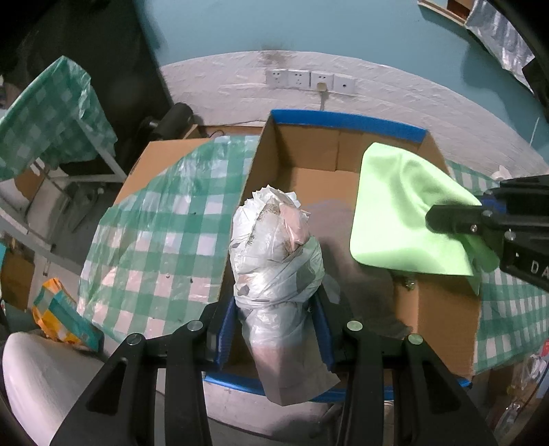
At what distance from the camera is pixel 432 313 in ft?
0.59

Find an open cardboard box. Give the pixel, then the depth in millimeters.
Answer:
[309,178], 323 millimeters

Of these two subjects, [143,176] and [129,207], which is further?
[143,176]

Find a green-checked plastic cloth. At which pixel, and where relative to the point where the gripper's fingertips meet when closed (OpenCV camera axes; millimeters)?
(161, 233), offset (-180, -31, 178)

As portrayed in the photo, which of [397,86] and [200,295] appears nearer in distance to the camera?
[200,295]

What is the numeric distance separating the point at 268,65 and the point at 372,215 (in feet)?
2.51

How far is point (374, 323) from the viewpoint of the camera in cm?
17.4

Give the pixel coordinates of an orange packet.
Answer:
(58, 316)

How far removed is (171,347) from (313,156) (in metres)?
0.31

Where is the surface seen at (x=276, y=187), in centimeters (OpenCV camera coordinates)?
(0.5, -6.6, 31.3)

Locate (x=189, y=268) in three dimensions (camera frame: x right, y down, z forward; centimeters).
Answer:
(-12.1, 5.4, 28.4)

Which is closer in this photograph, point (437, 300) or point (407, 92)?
point (437, 300)

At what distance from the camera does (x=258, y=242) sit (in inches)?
3.58

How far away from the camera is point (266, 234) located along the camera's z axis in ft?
0.30

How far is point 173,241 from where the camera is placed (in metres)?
0.30

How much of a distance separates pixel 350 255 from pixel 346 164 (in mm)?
164

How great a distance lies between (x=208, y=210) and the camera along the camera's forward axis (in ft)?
1.07

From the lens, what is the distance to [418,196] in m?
0.12

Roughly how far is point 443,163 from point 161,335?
0.42 metres

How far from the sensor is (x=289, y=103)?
2.446 feet
